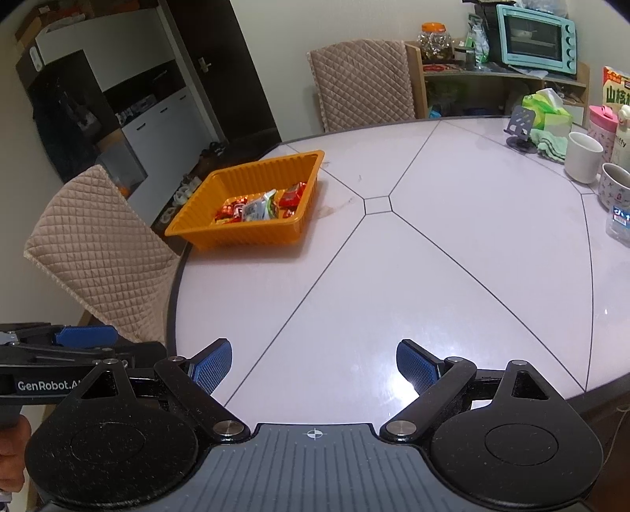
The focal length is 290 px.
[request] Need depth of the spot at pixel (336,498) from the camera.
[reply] It's 3.8 cm away.
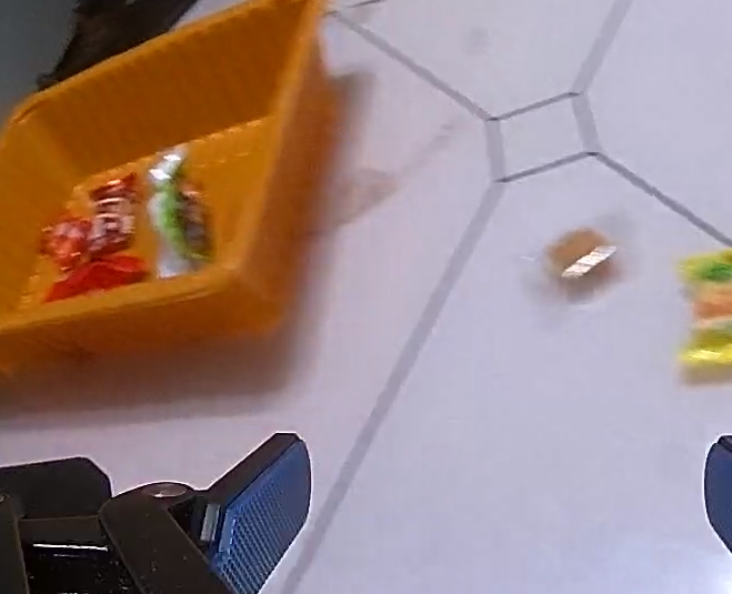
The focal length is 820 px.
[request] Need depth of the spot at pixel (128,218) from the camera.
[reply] It's 49.0 cm away.
